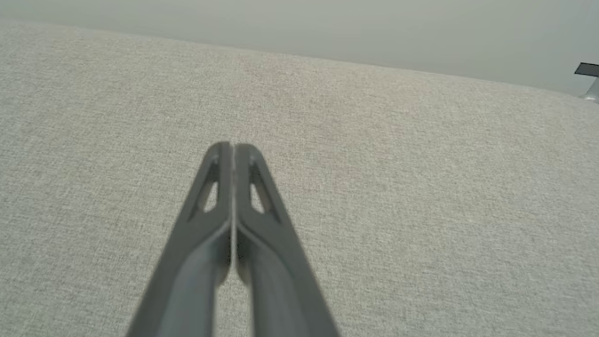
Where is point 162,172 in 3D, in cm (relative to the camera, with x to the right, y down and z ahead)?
(-9.2, 0.3, 28.5)

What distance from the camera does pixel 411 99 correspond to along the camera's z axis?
0.420 meters

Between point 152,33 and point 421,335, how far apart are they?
1.982ft

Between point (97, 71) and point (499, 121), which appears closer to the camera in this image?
point (97, 71)

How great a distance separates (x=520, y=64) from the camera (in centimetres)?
70.7

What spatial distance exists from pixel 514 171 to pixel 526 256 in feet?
0.275

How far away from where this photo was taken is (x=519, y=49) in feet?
2.263

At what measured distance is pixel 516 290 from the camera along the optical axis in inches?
11.13

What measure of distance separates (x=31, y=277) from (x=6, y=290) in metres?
0.013

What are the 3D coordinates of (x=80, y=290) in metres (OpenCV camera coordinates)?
(-0.114, 0.064, 0.219)

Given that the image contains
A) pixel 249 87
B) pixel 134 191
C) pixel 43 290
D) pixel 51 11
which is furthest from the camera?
pixel 51 11

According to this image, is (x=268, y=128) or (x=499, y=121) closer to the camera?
(x=268, y=128)

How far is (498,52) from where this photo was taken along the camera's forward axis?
0.692 metres

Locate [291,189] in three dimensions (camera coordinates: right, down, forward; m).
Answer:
(-0.006, 0.014, 0.298)

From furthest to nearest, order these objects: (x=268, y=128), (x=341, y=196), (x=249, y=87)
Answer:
(x=249, y=87)
(x=268, y=128)
(x=341, y=196)

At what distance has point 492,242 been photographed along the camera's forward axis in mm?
305

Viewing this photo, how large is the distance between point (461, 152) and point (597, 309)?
13.1 centimetres

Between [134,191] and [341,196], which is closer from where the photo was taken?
[134,191]

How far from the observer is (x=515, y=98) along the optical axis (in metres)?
0.462

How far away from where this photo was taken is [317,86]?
40.9 centimetres

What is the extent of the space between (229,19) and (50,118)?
0.416 m

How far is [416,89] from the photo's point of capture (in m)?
0.437

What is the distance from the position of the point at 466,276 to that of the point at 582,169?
176mm
